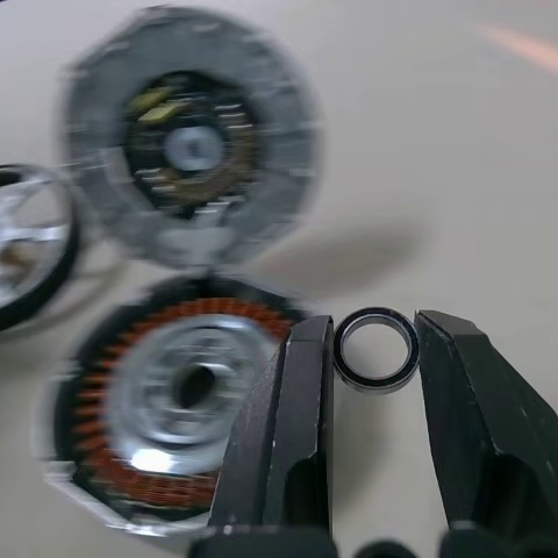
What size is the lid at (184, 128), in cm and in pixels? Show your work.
True span: about 8.6 cm
Opposite edges: (113, 39), (273, 238)
Span in the image = sqrt((273 - 113)^2 + (238 - 39)^2) = 255 px
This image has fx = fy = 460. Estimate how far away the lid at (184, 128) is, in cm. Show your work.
Depth = focal length * true span / span in the image = 460 * 8.6 / 255 = 15.5 cm
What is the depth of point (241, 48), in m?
0.155
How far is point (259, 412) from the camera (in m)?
0.069
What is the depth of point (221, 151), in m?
0.171
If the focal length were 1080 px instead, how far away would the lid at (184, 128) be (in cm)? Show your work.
Depth = focal length * true span / span in the image = 1080 * 8.6 / 255 = 36.4 cm
